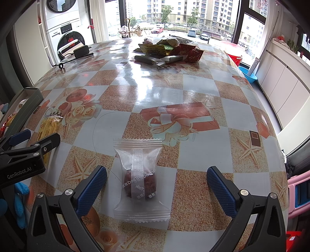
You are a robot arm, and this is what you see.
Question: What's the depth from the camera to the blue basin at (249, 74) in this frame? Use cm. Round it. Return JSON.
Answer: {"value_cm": 123}

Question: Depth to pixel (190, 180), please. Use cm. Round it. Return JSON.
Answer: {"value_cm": 11}

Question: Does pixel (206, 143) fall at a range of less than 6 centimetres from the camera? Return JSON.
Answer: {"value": false}

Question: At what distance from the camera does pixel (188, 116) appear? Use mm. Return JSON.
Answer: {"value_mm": 152}

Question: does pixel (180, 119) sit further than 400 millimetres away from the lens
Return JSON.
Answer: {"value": false}

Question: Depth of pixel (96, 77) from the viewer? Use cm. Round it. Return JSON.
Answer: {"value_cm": 22}

